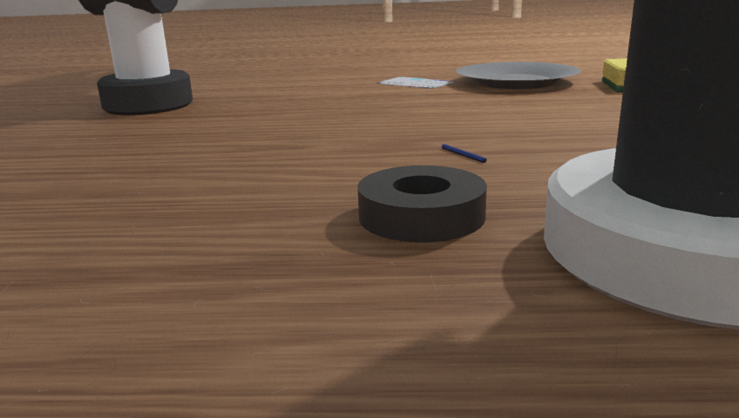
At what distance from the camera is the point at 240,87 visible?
762 mm

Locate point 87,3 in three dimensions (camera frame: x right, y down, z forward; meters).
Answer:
(-0.288, -0.211, 0.604)

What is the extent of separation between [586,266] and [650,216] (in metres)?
0.033

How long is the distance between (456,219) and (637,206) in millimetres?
88

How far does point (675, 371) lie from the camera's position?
199mm

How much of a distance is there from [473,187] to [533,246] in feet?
0.155

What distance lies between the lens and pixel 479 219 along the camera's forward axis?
0.314 metres

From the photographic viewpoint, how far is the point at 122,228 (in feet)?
1.093

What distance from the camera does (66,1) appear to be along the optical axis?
301.1 cm

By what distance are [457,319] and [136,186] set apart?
262 mm

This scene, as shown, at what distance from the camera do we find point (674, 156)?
0.234 m

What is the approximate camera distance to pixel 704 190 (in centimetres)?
23.1

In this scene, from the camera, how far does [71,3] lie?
3014mm

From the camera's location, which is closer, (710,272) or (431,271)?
(710,272)

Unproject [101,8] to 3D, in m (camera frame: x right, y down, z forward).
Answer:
(-0.276, -0.207, 0.608)

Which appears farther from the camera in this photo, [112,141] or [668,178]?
[112,141]

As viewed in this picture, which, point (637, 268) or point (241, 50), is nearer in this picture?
point (637, 268)
